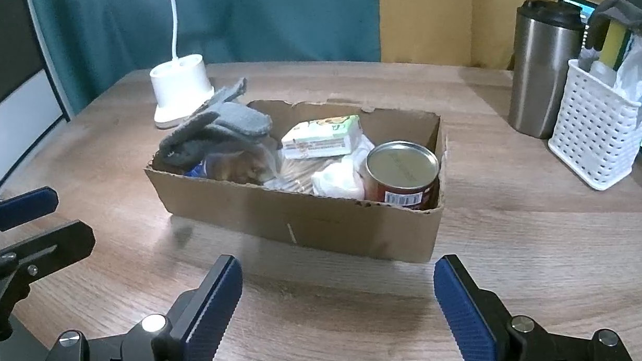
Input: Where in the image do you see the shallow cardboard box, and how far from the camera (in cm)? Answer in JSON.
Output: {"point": [301, 212], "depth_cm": 22.7}
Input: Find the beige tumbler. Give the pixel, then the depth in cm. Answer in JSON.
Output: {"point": null, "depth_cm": null}
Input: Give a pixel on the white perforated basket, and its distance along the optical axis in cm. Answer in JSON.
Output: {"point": [595, 139], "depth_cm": 25.7}
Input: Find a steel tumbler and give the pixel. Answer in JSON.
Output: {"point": [543, 71]}
